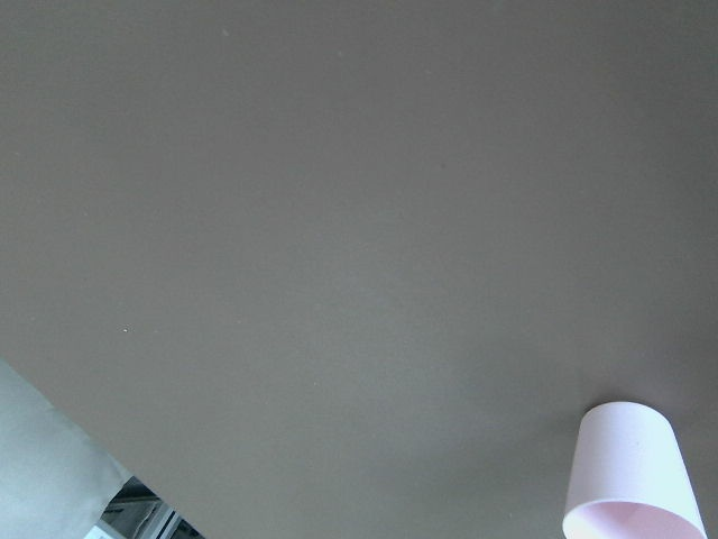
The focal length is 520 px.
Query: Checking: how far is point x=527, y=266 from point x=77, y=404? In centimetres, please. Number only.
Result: 56.8
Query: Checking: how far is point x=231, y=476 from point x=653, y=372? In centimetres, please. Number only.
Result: 47.4
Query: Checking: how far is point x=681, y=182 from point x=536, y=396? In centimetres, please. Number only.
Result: 18.2
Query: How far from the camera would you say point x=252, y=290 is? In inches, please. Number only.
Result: 16.0
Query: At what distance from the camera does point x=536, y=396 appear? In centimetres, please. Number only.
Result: 37.6
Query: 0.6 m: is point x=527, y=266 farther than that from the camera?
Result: No
